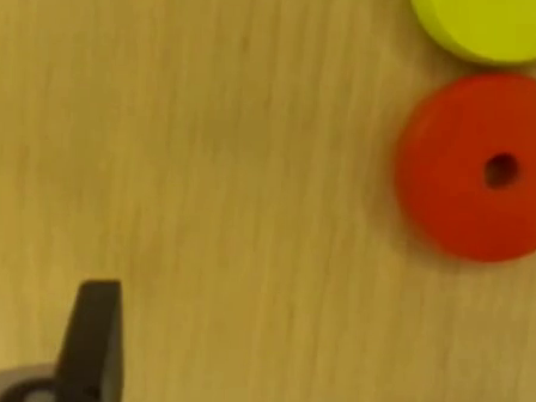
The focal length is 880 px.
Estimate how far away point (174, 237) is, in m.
0.18
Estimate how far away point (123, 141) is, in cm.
17.1
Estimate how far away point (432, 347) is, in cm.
18.6
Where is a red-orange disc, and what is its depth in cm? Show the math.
Position in the image: (491, 166)
Endpoints: (492, 74), (492, 261)
Size in the image = 261 - 74 = 187 px
Real size: about 3.7 cm
Distance = focal length * real size / size in the image = 880 * 3.7 / 187 = 17.4 cm
